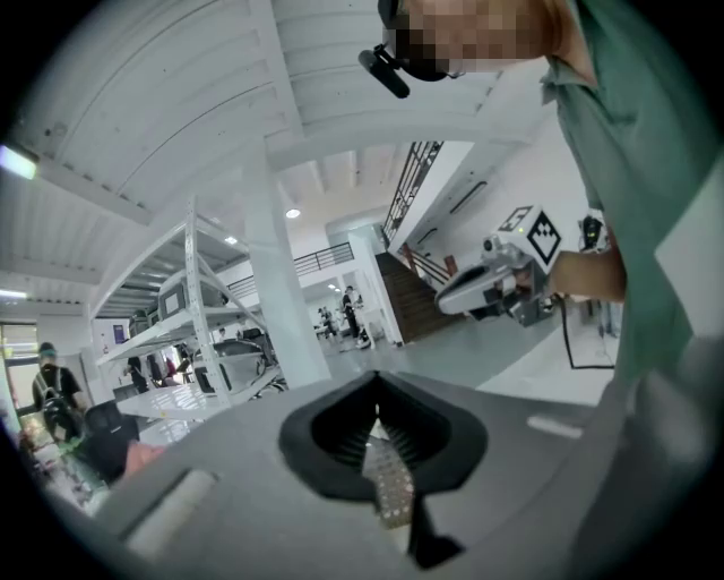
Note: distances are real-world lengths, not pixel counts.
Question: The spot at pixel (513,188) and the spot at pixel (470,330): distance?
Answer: ~2.70 metres

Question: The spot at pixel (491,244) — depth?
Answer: ~0.23 metres

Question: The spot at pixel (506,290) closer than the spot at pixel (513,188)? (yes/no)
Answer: yes

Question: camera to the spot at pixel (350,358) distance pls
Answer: ~3.20 metres

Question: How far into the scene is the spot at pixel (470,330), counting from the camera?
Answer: ~2.54 metres

